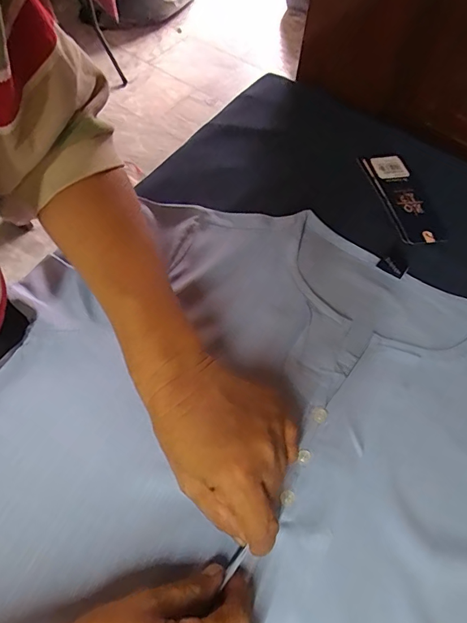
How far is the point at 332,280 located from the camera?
38.3cm

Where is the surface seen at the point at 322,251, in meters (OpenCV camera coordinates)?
(0.084, -0.057, 0.399)

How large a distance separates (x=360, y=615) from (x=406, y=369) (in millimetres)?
176

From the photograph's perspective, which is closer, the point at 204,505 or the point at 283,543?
the point at 204,505

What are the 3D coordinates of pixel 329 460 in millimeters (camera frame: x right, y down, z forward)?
(70, 109, 310)

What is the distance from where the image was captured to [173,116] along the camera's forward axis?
1821 millimetres

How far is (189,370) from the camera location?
26.6 cm

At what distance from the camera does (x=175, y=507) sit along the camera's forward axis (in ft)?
0.95

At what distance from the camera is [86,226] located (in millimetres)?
288

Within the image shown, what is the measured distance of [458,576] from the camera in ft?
0.91

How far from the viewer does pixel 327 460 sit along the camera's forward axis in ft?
1.02

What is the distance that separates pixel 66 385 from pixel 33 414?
3.1cm

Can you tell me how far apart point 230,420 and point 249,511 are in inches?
1.96

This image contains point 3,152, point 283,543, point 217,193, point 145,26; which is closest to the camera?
point 3,152

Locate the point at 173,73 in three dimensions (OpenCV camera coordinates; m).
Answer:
(-0.275, -1.097, 1.943)

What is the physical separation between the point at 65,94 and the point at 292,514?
30.9 centimetres

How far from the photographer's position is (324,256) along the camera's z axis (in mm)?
396

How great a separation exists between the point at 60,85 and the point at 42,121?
0.077ft

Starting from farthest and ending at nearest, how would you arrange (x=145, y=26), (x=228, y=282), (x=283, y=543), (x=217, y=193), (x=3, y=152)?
(x=145, y=26) > (x=217, y=193) > (x=228, y=282) > (x=283, y=543) > (x=3, y=152)

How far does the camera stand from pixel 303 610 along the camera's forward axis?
0.27 m

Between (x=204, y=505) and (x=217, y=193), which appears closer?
(x=204, y=505)

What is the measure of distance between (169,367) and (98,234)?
103mm

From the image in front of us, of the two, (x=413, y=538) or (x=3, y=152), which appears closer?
(x=3, y=152)
